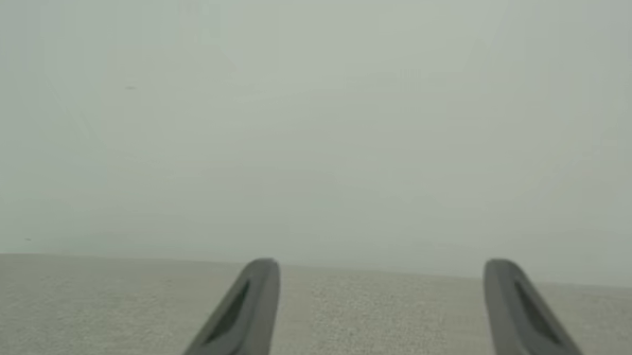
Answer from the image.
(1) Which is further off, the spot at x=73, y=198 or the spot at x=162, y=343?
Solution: the spot at x=73, y=198
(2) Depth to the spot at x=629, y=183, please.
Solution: 55 cm
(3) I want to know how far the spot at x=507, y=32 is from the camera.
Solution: 56 cm
